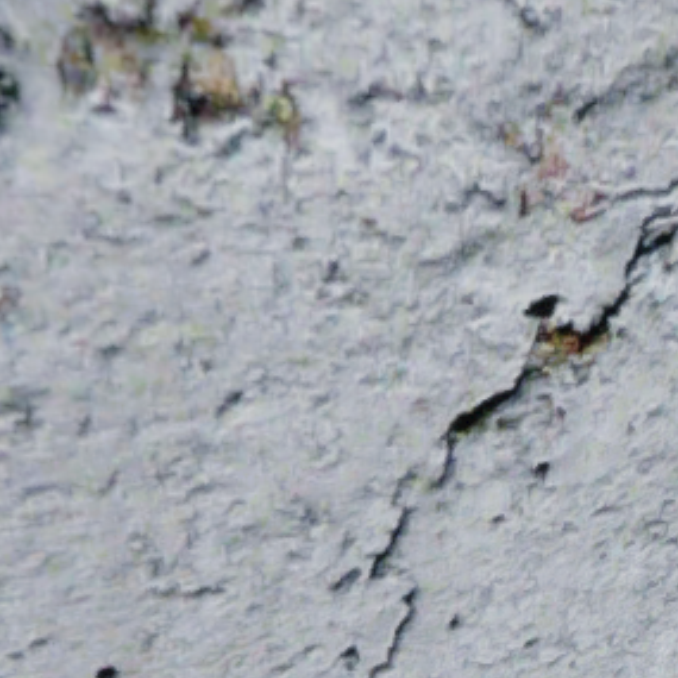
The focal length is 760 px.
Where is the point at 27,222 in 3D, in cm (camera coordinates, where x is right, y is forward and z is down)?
(-29, 82, -10)

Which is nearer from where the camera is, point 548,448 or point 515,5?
point 515,5

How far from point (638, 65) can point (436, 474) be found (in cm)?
59

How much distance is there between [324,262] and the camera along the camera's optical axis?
0.92 m

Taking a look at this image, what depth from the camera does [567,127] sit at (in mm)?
963

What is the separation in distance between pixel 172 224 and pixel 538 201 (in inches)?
17.6

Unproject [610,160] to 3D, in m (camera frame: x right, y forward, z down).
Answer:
(0.36, 0.99, -0.23)

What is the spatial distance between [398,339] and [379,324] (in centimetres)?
3

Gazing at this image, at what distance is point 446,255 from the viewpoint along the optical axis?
0.96 meters

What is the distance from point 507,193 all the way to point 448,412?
292mm

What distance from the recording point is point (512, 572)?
1.14 m

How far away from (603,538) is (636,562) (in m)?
0.10

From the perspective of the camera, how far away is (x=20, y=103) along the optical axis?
0.79 meters

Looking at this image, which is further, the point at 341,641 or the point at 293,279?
the point at 341,641

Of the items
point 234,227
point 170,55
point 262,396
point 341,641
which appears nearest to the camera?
point 170,55

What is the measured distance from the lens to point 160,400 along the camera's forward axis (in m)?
0.90

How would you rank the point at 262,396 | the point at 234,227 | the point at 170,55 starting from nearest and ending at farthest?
the point at 170,55 → the point at 234,227 → the point at 262,396

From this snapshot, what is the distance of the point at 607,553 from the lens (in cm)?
119

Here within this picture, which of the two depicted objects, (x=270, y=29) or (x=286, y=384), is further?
(x=286, y=384)

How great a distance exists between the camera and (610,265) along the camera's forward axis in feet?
3.40

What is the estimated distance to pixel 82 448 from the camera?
89cm

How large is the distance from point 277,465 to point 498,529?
14.5 inches

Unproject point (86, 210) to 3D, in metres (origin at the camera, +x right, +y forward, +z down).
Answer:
(-0.24, 0.83, -0.12)
